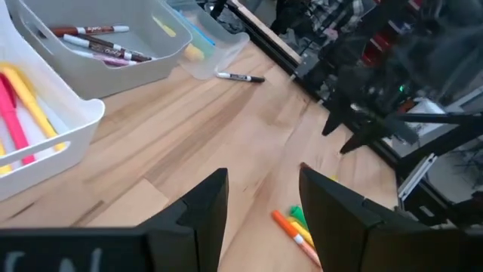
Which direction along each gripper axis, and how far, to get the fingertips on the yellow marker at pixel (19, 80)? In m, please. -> left by 0.257 m; up by 0.024 m; forward by 0.174 m
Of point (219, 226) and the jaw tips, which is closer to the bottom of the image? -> point (219, 226)
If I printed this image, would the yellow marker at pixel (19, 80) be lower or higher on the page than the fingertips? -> higher
